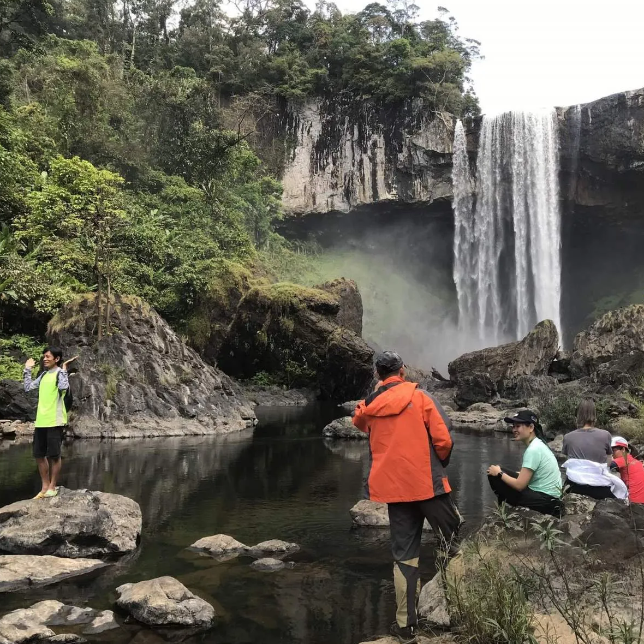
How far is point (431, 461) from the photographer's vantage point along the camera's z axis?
3701 mm

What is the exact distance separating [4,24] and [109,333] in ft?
63.2

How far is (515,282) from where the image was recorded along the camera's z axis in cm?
4037

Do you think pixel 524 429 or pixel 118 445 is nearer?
pixel 524 429

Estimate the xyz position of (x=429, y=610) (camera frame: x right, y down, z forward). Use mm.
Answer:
(740, 1995, 3887)

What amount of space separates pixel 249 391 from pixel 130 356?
11368mm

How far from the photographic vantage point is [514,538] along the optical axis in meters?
4.09

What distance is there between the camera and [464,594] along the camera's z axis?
125 inches

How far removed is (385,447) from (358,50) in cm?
4225

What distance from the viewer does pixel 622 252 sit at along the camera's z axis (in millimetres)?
41758

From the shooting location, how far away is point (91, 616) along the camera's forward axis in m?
4.02

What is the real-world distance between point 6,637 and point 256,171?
3862 centimetres

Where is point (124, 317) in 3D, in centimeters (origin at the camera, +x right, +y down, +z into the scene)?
(-610, -13, 1746)

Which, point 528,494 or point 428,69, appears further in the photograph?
point 428,69

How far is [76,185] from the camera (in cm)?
2160

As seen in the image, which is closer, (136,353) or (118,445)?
(118,445)

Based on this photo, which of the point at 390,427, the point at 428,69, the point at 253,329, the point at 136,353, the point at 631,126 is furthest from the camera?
the point at 428,69

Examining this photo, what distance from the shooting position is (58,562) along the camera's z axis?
5026 millimetres

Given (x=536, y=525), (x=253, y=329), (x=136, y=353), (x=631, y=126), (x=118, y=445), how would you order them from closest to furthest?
(x=536, y=525)
(x=118, y=445)
(x=136, y=353)
(x=253, y=329)
(x=631, y=126)

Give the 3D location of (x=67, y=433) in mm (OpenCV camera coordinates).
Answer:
(-6422, 2808, 14263)

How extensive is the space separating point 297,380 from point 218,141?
13681 millimetres

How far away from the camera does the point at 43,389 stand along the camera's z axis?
21.5ft

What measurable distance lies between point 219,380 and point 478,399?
1202cm
